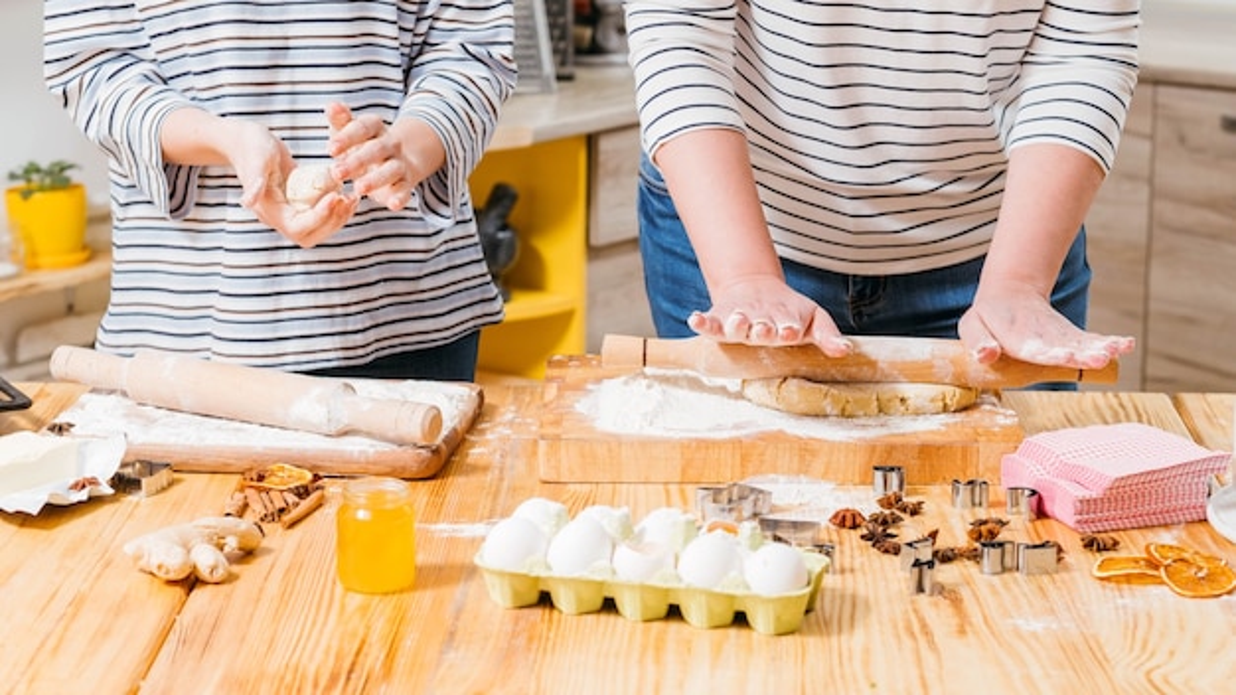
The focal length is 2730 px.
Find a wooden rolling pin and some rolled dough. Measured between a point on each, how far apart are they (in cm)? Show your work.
Wooden rolling pin: pixel (842, 368), depth ~ 221.2 cm
Rolled dough: pixel (857, 397), depth ~ 221.6 cm
Difference across the image ~ 2.7 cm
Depth difference = 221.6 - 221.2 = 0.4 cm
Total distance = sqrt(difference across the image**2 + depth difference**2) = sqrt(2.7**2 + 0.4**2) = 2.7 cm
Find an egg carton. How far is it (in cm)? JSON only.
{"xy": [660, 599], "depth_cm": 189.7}
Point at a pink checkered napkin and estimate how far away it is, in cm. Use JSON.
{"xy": [1116, 476], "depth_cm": 207.1}
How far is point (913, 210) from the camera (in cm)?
240.2
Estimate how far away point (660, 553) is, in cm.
191.1
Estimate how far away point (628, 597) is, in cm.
189.9
